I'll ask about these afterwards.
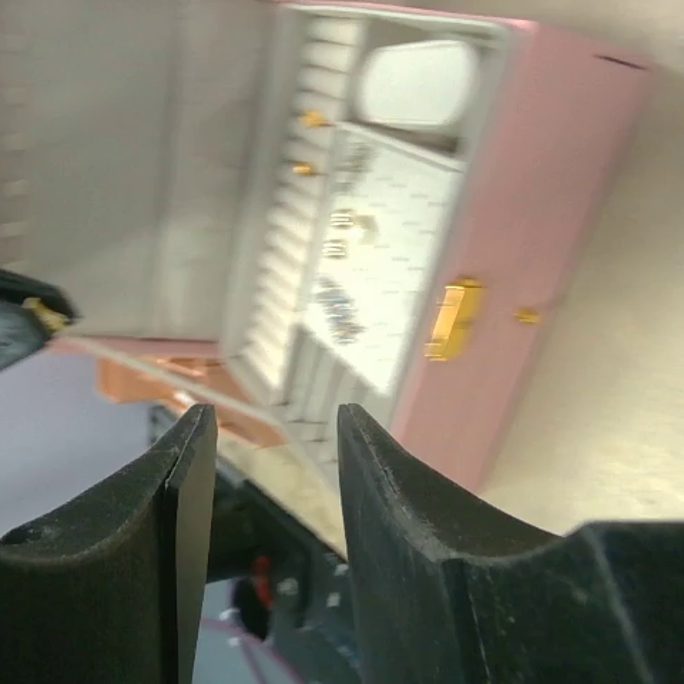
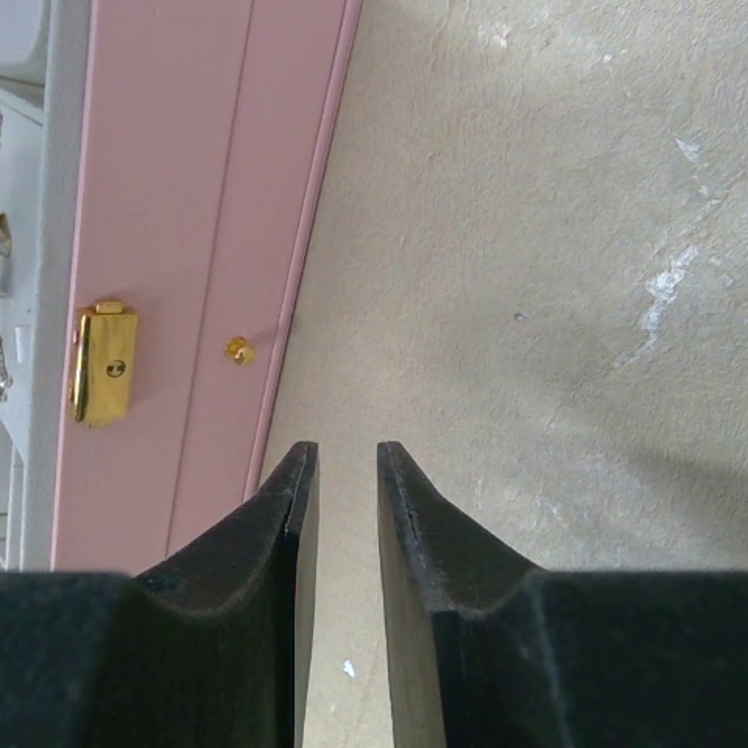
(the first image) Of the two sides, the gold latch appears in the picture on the right.
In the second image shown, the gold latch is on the left.
